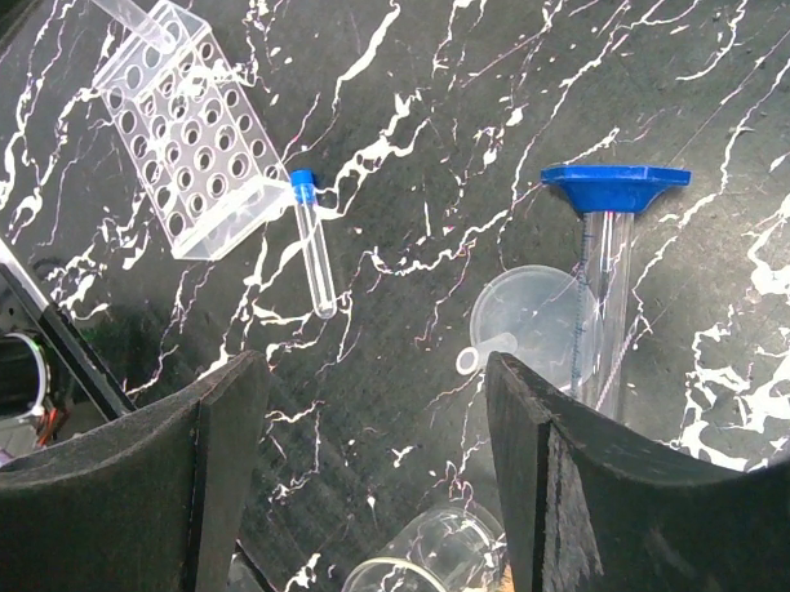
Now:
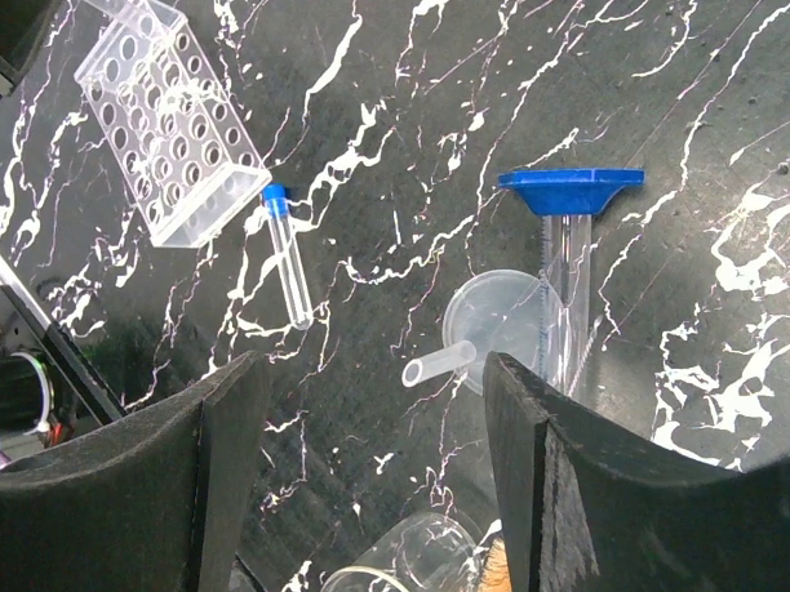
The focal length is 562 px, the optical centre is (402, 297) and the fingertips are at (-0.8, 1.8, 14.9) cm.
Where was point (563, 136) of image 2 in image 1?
[603, 135]
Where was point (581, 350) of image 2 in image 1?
[615, 348]
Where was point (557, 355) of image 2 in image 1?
[589, 352]
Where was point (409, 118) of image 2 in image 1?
[445, 110]
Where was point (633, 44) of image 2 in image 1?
[678, 48]
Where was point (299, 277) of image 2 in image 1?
[324, 265]
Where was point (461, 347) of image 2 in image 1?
[502, 340]
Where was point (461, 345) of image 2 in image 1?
[502, 337]
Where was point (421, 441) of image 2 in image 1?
[442, 435]
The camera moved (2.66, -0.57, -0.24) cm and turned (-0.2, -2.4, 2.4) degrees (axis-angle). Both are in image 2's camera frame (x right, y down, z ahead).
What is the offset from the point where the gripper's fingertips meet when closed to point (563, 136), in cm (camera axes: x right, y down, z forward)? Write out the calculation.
Same point in image 1: (603, 135)
Lens distortion: small
Corrected for the turn = (603, 135) rotated by (0.2, 2.4, -2.4) degrees = (623, 121)
Shift in x = 623 − 563 = 60 px
Pixels from centre = 623 − 402 = 221 px
Depth = (focal length × move right − pixels from centre × move ahead) / shift = (562 × 2.66 − 221 × (-0.24)) / 60 = (1494.92 − (-53.04)) / 60 = 1547.96 / 60 = 25.8 cm
Right of the camera = (x − centre x) × depth / focal length = (563 − 402) × 25.8 / 562 = 7.4 cm
Down from the camera = (y − centre y) × depth / focal length = (136 − 297) × 25.8 / 562 = -7.4 cm
From the fingertips = (right, down, depth) − fingertips = (7.4, -7.4, 25.8) − (-0.8, 1.8, 14.9) = (8.2, -9.2, 10.9) cm
Between the fingers? no
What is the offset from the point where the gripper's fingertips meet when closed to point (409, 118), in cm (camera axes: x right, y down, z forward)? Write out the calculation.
Same point in image 1: (445, 110)
Lens distortion: small
Corrected for the turn = (445, 110) rotated by (0.2, 2.4, -2.4) degrees = (461, 105)
Shift in x = 461 − 409 = 52 px
Pixels from centre = 461 − 402 = 59 px
Depth = (focal length × move right − pixels from centre × move ahead) / shift = (562 × 2.66 − 59 × (-0.24)) / 52 = (1494.92 − (-14.16)) / 52 = 1509.08 / 52 = 29.0 cm
Right of the camera = (x − centre x) × depth / focal length = (409 − 402) × 29.0 / 562 = 0.4 cm
Down from the camera = (y − centre y) × depth / focal length = (118 − 297) × 29.0 / 562 = -9.2 cm
From the fingertips = (right, down, depth) − fingertips = (0.4, -9.2, 29.0) − (-0.8, 1.8, 14.9) = (1.2, -11.0, 14.1) cm
Between the fingers? no
